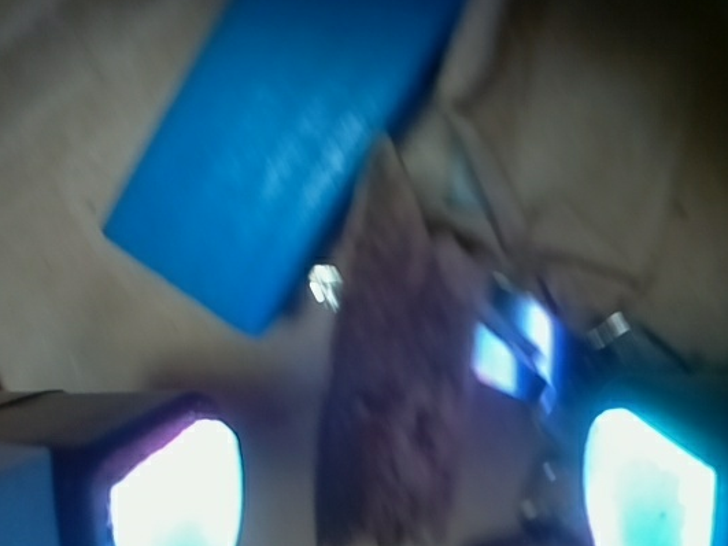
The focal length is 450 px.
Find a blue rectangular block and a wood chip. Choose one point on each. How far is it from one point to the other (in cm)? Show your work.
Blue rectangular block: pixel (284, 120), depth ≈ 7.3 cm
Wood chip: pixel (394, 393), depth ≈ 8.2 cm
Offset across the image ≈ 5.0 cm
Depth offset = 8.2 − 7.3 = 0.9 cm
Total distance = √(offset across the image² + depth offset²) = √(5.0² + 0.9²) = 5.1 cm
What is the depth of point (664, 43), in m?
0.08
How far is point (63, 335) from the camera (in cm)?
8.2
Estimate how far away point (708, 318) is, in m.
0.08
